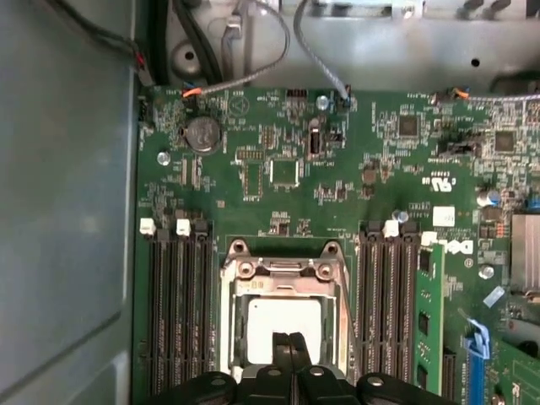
How far away does the spot at (x=82, y=72) sit from the point where this was shot? Measure in metres. Just the number. Answer: 0.147
From this vantage point, how far off is the spot at (x=292, y=309)? Measure in metres. Just the number. Answer: 0.190
Tell me how far into the scene the cpu cover seen at (x=283, y=272) sits, measured from the camera. Measure in metres. Just the number. Answer: 0.194
how far between the cpu cover seen at (x=283, y=272) and the spot at (x=390, y=359)
Measure in metres. Just the number. Answer: 0.082
